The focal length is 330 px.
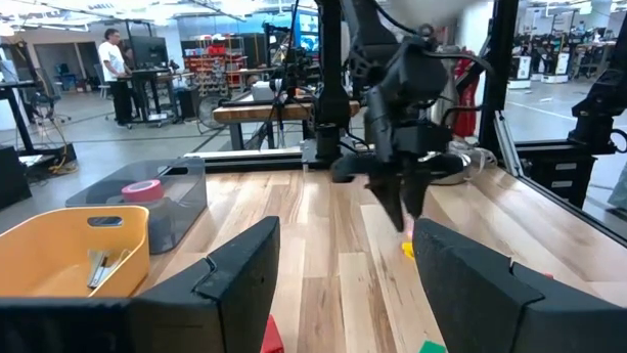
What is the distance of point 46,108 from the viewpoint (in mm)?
3992

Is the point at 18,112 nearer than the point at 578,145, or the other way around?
the point at 578,145

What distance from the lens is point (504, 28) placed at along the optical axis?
69.0cm

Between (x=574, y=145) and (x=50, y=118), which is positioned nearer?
(x=574, y=145)

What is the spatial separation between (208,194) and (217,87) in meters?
4.140

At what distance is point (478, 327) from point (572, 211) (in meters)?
0.603

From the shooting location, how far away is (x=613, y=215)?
2.014 metres

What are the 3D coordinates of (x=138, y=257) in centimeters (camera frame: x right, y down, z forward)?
(-20.8, 9.6, 39.4)

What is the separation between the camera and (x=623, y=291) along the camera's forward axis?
0.359 metres

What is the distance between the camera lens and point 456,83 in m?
0.673

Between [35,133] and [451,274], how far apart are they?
4797mm

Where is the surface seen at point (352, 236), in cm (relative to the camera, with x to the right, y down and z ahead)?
(6.0, 9.3, 50.8)

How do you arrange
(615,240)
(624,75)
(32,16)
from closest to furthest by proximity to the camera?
(615,240), (624,75), (32,16)

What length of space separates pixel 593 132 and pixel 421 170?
2.026ft

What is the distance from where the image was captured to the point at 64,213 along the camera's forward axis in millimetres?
433

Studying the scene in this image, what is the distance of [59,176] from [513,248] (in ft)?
12.278

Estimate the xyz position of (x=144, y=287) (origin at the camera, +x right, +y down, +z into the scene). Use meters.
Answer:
(-0.211, 0.139, 0.414)

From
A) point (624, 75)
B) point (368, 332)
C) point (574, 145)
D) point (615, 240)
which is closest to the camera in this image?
point (368, 332)

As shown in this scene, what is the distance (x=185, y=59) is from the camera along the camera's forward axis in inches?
180.37

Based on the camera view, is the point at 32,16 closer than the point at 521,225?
No

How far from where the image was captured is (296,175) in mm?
769

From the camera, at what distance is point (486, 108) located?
0.758 metres

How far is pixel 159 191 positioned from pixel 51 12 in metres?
5.170
